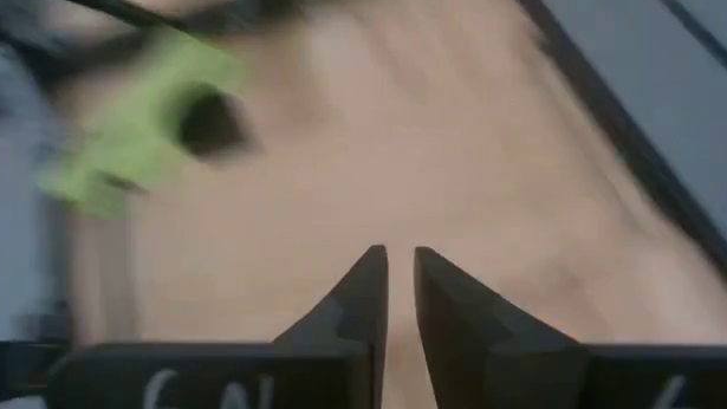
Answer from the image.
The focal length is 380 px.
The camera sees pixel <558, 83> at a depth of 53 centimetres.
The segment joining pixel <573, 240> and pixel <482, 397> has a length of 45 centimetres.
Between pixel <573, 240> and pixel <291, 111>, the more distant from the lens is pixel <291, 111>.
